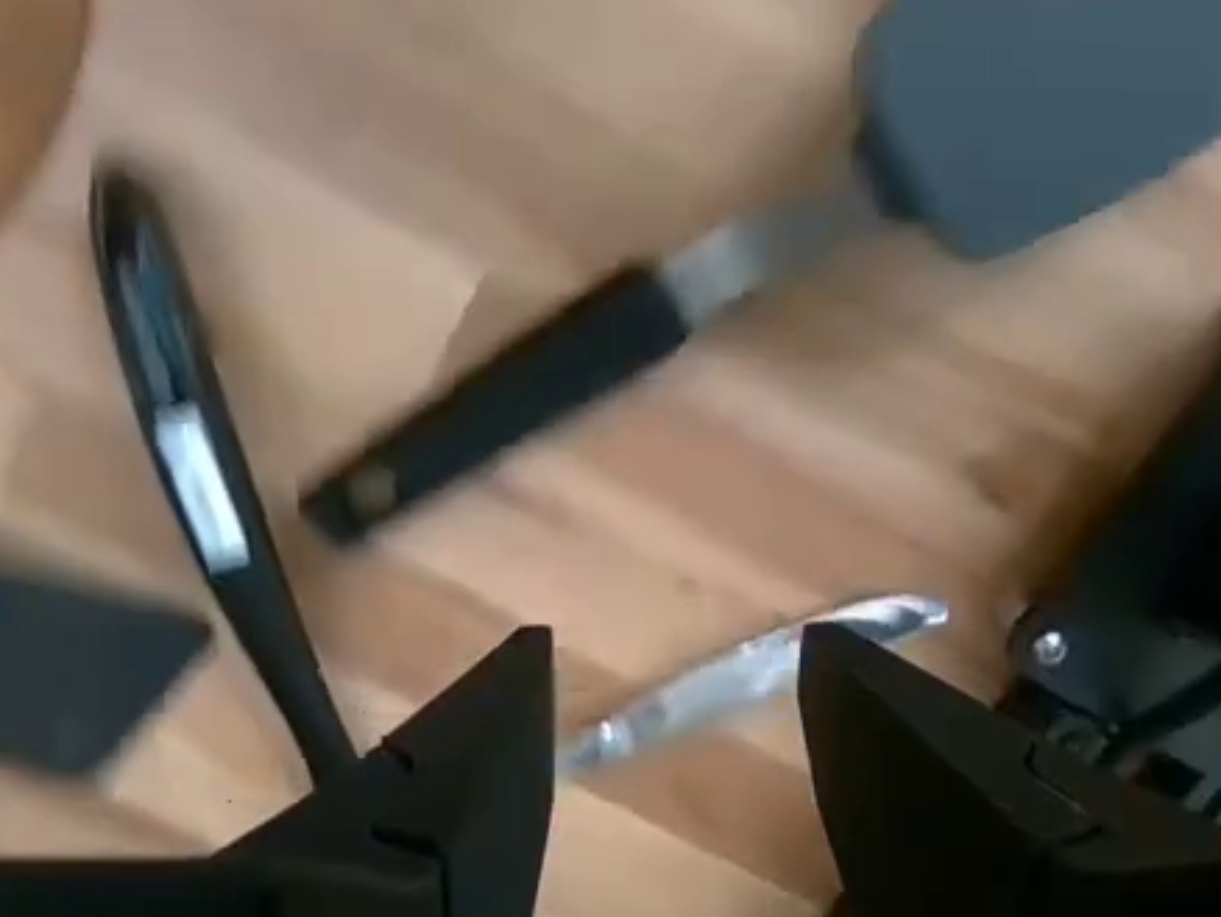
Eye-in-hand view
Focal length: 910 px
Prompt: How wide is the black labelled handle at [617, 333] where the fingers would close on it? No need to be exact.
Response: Approximately 2 centimeters

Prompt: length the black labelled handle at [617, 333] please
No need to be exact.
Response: Approximately 12 centimeters

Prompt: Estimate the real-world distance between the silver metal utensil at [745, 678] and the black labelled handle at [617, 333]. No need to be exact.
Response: Approximately 11 centimeters

